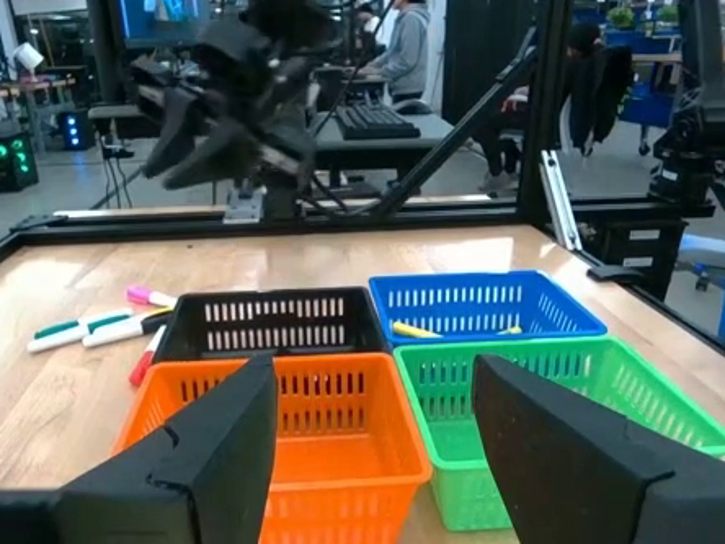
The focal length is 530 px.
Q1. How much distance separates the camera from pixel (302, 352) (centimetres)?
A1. 43.5 cm

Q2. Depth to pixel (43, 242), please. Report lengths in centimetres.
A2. 69.6 cm

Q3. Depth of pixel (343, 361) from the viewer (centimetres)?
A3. 33.5 cm

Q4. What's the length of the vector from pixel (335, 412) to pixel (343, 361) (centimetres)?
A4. 3.8 cm

